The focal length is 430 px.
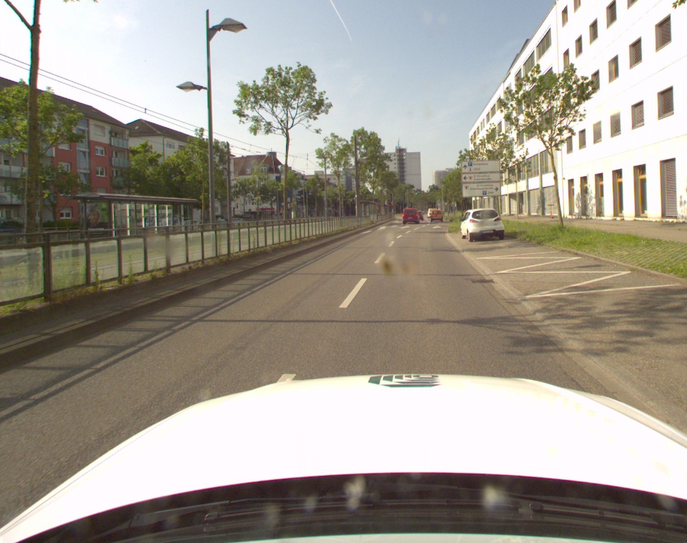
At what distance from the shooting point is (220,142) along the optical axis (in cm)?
3372

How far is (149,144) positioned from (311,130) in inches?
2401

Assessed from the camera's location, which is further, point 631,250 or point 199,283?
point 631,250

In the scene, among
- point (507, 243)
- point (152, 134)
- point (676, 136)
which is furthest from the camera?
point (152, 134)

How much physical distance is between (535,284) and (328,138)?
26214mm

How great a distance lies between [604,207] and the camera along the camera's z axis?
27.6 meters

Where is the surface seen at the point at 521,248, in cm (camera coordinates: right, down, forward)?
(650, -81, 1489)

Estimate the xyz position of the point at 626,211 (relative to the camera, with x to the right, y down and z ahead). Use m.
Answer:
(17.06, -3.48, 23.58)

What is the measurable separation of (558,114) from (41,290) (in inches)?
714

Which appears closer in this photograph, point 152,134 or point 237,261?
point 237,261

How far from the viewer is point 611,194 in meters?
25.3

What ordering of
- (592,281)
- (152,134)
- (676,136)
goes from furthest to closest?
(152,134) > (676,136) > (592,281)

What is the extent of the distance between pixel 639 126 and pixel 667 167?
10.5 ft

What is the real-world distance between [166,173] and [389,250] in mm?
59024

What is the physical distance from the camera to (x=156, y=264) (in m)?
8.77

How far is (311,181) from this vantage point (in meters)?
71.7

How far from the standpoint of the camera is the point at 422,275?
1037 centimetres

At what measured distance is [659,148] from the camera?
19.5m

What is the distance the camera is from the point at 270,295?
27.4ft

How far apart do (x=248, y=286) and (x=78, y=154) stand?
5788cm

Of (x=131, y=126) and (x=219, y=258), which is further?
(x=131, y=126)

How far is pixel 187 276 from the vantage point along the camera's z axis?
974 cm

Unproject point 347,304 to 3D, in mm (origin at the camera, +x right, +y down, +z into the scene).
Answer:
(113, 520, 7342)
